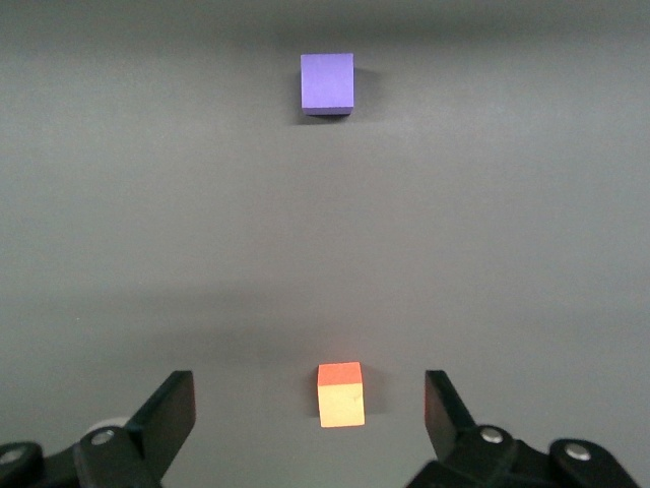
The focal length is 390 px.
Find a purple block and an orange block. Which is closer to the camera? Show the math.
Purple block: at (327, 83), depth: about 46.3 cm
Orange block: at (341, 395), depth: about 52.6 cm
Depths: 46.3 < 52.6
Closer: purple block
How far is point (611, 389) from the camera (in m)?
0.58
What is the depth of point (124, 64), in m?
0.52
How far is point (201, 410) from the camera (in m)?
0.60
